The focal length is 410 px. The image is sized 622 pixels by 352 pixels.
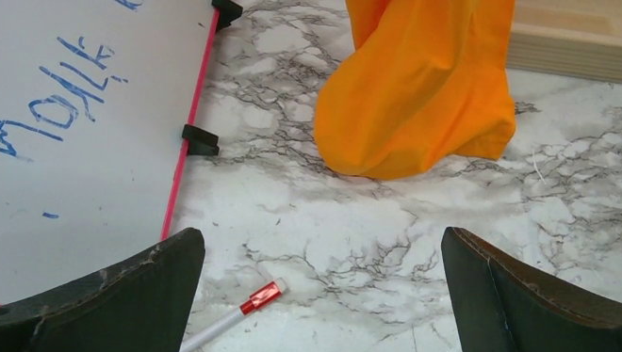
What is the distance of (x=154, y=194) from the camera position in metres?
0.343

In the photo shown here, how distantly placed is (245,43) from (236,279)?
25.4cm

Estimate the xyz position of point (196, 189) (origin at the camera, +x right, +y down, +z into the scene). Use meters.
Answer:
(-0.104, 0.013, 0.382)

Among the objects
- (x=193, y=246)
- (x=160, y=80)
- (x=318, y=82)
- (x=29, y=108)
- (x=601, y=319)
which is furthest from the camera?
(x=318, y=82)

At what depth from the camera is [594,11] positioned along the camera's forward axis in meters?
0.480

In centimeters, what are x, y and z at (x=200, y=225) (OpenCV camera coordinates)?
(-9.7, 4.4, 36.8)

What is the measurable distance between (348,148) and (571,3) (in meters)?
0.391

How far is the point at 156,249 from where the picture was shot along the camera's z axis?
119 mm

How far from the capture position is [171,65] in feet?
1.230

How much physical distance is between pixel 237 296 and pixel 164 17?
0.254 meters

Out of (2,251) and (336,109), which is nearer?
(2,251)

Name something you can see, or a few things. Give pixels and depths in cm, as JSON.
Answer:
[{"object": "red-capped marker", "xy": [238, 312], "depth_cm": 33.1}]

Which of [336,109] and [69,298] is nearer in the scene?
[69,298]

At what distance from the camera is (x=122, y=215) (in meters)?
0.320

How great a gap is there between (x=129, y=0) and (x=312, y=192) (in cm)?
22.3

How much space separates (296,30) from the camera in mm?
463

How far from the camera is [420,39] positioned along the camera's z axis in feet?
0.788

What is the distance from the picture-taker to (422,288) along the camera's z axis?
346 mm
